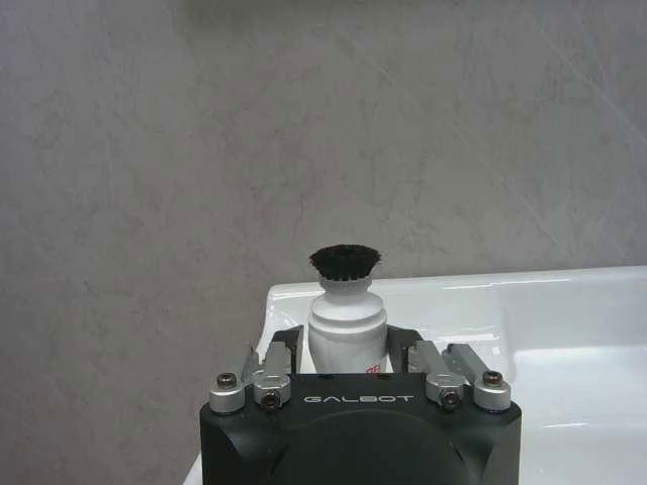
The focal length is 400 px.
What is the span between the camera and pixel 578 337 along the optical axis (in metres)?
0.360

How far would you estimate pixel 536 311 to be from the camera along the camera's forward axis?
1.191ft

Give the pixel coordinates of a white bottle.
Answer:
[346, 314]

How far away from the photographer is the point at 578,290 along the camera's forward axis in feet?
1.181

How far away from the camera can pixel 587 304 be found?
1.178 ft

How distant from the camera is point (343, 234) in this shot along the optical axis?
1.277ft
